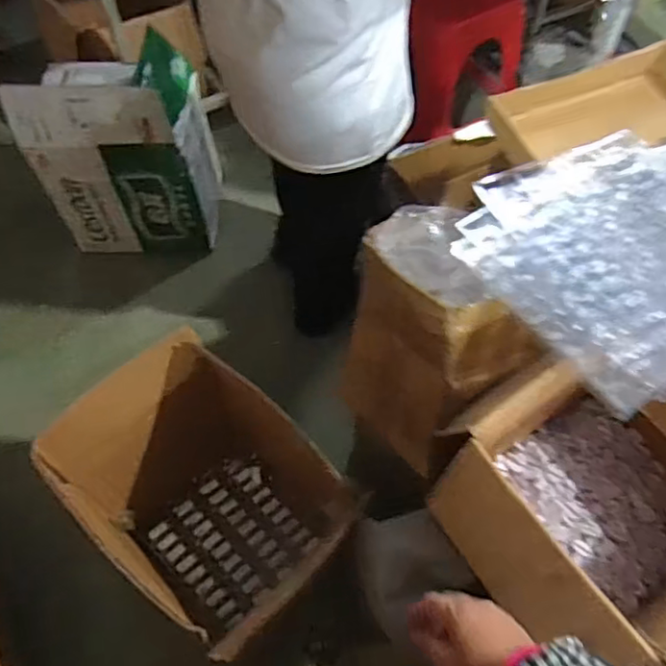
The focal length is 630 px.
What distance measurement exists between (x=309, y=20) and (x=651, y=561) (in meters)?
0.873

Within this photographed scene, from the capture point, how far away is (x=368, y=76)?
3.005ft

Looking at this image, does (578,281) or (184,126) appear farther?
(184,126)

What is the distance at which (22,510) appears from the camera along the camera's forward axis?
44.87 inches

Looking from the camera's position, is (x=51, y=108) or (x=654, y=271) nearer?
(x=654, y=271)

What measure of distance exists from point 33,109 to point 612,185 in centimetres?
109.7

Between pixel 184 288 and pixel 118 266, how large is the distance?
238mm

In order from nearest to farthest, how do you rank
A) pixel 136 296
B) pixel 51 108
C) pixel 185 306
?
1. pixel 51 108
2. pixel 136 296
3. pixel 185 306

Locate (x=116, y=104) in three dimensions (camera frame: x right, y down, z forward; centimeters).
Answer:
(-40.7, -43.6, 123.6)

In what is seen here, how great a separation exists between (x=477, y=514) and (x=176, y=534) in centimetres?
73.8

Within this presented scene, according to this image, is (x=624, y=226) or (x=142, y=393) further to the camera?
(x=142, y=393)

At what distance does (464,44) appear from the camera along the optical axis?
151.2 centimetres

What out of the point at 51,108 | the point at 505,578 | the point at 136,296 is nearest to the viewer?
the point at 505,578

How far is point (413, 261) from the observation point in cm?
90.2

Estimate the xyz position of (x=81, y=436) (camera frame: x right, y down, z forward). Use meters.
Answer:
(-0.345, 0.144, 0.900)

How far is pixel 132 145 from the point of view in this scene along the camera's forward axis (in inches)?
52.12

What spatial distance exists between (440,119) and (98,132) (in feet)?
2.736

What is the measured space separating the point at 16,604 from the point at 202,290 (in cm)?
94.2

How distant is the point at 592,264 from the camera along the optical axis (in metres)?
0.735

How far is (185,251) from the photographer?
1.633 m

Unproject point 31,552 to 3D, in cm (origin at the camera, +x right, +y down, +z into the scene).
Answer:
(-51.7, 37.9, 113.3)

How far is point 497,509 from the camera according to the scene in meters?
0.655

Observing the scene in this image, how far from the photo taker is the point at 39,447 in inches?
33.83
